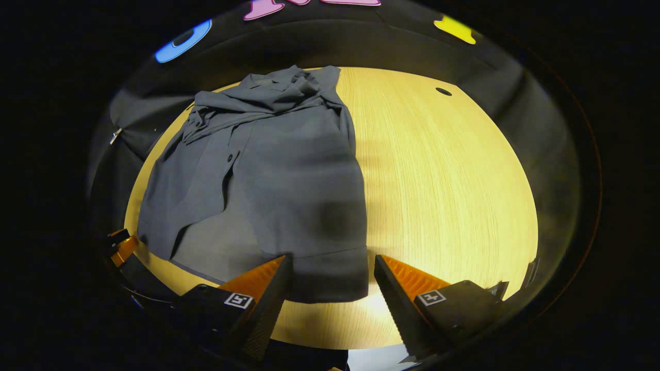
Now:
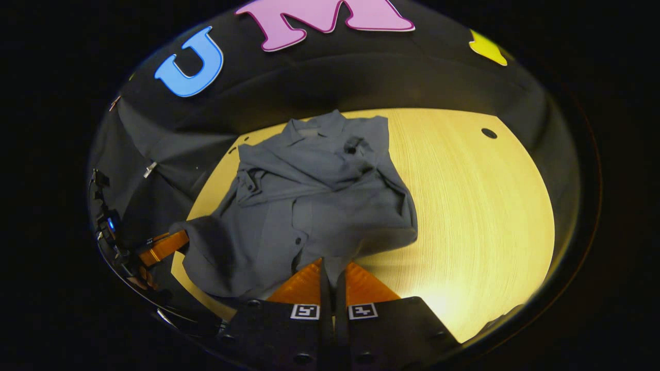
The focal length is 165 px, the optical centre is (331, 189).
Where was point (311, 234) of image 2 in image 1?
[244, 149]
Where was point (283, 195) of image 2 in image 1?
[226, 123]
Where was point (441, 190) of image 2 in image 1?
[387, 117]
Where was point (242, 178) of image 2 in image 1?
[192, 119]
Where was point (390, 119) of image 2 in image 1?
[343, 70]
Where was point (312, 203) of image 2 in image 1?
[251, 126]
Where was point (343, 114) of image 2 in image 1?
[300, 69]
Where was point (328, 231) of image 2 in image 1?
[261, 146]
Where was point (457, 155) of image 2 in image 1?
[407, 98]
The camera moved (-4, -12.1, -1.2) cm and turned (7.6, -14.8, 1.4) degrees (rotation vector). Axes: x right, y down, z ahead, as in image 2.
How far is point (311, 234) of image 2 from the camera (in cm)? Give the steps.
Match in image 1: (244, 149)
Lens distortion: too large to triangulate
Depth ≈ 27.4 cm
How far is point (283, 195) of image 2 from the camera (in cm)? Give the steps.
Match in image 1: (226, 123)
Lens distortion: too large to triangulate
Depth ≈ 33.8 cm
